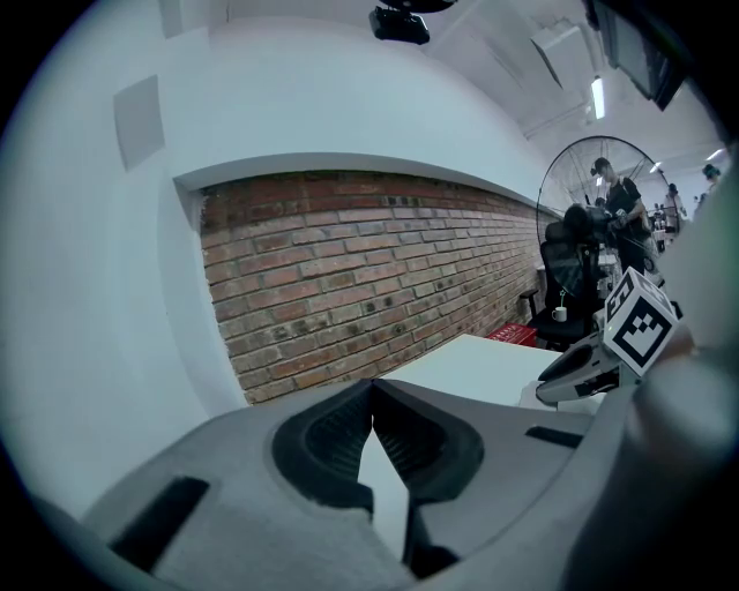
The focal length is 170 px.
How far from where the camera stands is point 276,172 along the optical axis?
461mm

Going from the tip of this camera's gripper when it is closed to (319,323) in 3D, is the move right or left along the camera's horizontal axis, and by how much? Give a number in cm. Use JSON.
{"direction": "left", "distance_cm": 17.9}

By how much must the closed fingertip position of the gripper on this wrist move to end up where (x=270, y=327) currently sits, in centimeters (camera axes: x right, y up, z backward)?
(-32.5, -4.8, -39.6)

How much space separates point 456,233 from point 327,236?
685mm

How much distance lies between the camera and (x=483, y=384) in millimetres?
292

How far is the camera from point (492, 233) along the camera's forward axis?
102.0 cm

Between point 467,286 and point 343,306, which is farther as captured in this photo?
point 467,286

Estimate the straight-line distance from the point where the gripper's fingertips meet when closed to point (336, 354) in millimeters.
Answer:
518

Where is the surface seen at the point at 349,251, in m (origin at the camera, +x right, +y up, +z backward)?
(-0.077, 0.162, -0.618)

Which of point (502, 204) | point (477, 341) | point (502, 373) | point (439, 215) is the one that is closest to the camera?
point (502, 373)

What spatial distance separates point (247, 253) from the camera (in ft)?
1.58

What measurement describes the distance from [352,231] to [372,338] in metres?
0.41

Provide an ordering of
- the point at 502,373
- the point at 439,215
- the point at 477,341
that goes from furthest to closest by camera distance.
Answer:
1. the point at 439,215
2. the point at 477,341
3. the point at 502,373

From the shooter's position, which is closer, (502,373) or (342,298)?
(502,373)

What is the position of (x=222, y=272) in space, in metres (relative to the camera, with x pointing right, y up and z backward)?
(-0.464, 0.071, -0.448)

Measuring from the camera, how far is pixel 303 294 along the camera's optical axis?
1.803 ft

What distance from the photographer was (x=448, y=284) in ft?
2.67

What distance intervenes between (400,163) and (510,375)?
76.5 centimetres

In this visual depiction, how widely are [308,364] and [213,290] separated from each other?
39.4cm

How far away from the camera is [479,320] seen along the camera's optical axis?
0.92 metres

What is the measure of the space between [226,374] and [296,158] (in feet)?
2.26

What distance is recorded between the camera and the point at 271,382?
1.631 ft

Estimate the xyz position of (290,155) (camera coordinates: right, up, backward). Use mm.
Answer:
(-236, 415, -405)

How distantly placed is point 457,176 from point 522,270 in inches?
42.06

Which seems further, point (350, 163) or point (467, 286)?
point (467, 286)

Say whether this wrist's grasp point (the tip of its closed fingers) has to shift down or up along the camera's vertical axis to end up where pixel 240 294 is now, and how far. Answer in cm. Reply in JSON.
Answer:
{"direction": "up", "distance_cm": 5.5}

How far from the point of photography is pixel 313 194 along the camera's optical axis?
568 millimetres
